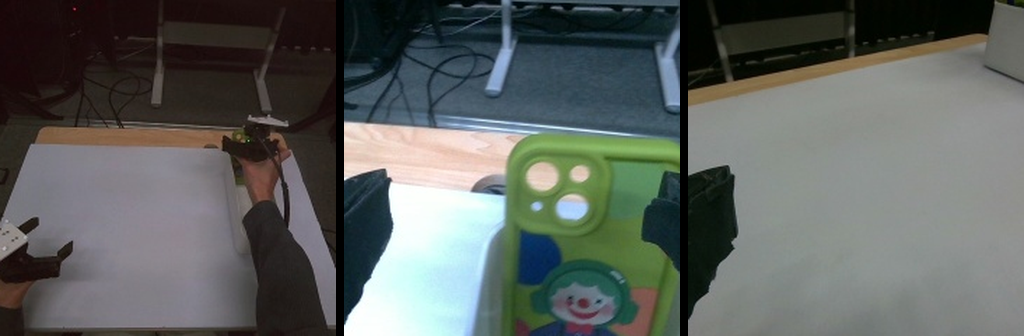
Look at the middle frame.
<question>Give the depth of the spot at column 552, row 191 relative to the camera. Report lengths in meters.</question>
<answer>about 0.13 meters</answer>
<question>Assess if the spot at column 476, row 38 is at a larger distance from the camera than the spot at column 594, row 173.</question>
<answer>yes</answer>
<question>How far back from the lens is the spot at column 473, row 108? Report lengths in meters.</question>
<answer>about 1.35 meters</answer>
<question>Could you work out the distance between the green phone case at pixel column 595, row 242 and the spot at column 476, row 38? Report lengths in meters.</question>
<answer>about 1.75 meters</answer>
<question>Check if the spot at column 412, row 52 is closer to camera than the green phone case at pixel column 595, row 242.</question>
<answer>no</answer>
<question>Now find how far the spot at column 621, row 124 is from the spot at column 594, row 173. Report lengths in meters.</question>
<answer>about 1.24 meters</answer>
